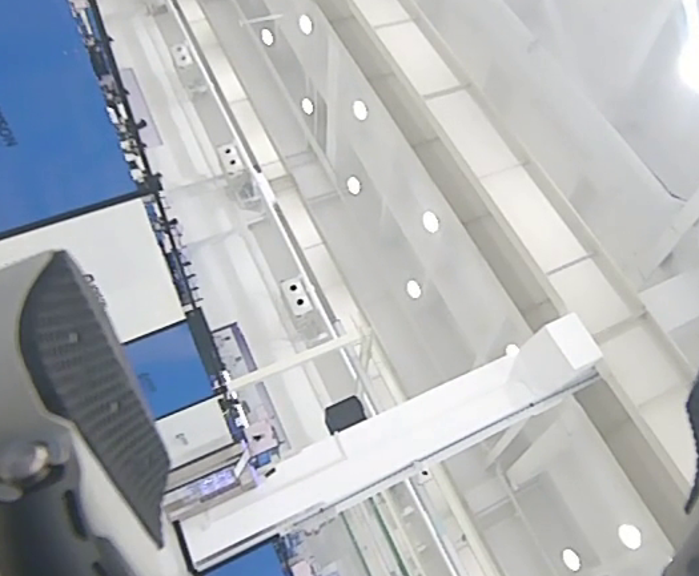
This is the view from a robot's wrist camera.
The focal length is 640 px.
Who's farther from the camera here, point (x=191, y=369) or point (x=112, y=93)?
The farther one is point (x=191, y=369).
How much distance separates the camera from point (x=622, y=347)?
Its depth is about 5.66 metres.
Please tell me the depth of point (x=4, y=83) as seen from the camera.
Maybe 2.60 metres.
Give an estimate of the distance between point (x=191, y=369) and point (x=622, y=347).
About 3.78 metres.
